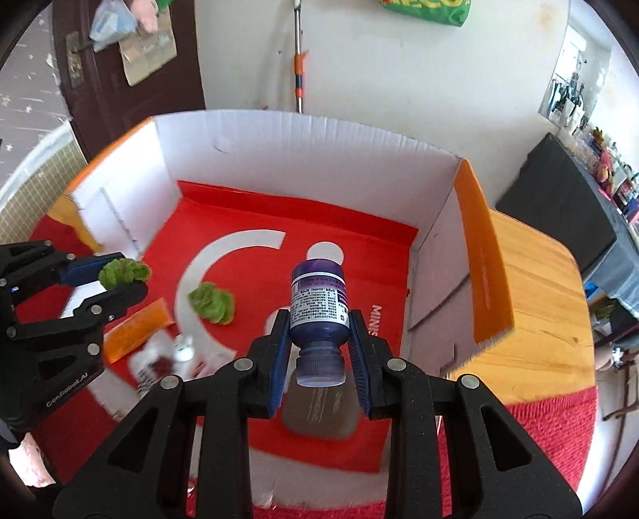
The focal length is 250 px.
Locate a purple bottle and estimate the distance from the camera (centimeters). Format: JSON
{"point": [318, 304], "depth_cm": 10}
